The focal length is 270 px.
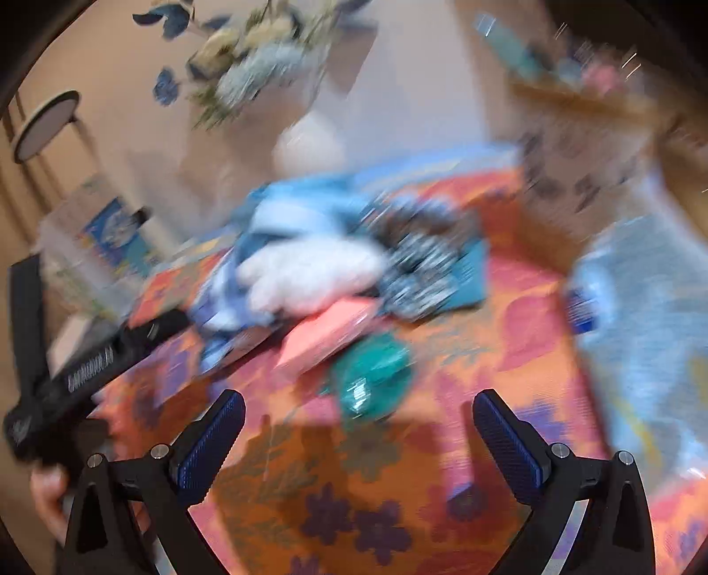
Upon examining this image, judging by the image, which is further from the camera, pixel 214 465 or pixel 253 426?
pixel 253 426

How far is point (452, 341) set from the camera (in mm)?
146

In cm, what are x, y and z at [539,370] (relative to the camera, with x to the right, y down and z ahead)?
(9.3, 2.9, 11.5)

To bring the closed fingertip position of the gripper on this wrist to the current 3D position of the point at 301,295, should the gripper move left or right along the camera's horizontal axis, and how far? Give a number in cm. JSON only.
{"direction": "left", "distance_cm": 2.8}

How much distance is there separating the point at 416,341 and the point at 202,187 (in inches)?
19.02

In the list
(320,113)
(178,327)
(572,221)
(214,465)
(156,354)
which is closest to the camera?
(214,465)

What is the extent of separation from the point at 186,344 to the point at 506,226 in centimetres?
32.1

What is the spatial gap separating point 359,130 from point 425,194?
0.180 meters

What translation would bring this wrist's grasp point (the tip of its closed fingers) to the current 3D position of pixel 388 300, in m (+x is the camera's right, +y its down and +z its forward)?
(0.017, -0.044, 0.032)

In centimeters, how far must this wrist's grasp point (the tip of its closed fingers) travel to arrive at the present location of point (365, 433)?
2.6

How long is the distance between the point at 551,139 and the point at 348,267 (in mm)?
125

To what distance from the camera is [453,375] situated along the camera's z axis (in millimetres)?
134

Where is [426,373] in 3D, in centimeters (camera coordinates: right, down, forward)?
(3.7, 3.2, 14.1)

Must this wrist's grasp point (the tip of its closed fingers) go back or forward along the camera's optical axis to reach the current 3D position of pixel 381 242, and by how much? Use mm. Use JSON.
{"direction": "forward", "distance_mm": 40}

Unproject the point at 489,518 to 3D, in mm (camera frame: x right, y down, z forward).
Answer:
(57, 89, 83)

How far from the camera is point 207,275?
0.326 metres

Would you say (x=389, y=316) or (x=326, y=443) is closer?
(x=326, y=443)

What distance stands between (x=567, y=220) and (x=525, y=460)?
0.124 meters

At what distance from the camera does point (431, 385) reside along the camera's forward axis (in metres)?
0.135

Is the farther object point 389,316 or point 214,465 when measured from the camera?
point 389,316

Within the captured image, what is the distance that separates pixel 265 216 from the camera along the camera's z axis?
15.5 centimetres

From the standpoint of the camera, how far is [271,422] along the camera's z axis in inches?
6.12

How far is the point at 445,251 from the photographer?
0.159 metres

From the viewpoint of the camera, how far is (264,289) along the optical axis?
0.442ft

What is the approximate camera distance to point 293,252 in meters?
0.142

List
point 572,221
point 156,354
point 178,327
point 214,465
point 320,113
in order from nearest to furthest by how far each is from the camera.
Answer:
point 214,465, point 572,221, point 178,327, point 156,354, point 320,113

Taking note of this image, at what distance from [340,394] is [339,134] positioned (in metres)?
0.371
